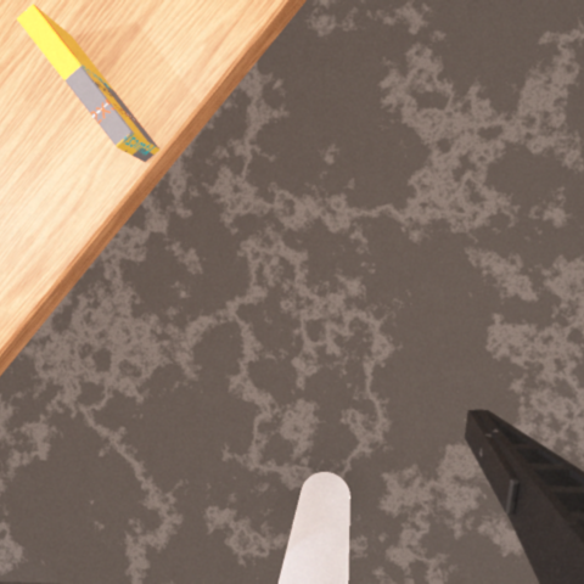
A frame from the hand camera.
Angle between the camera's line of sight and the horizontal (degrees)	84
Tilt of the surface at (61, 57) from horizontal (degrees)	0
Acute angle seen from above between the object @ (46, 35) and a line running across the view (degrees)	52
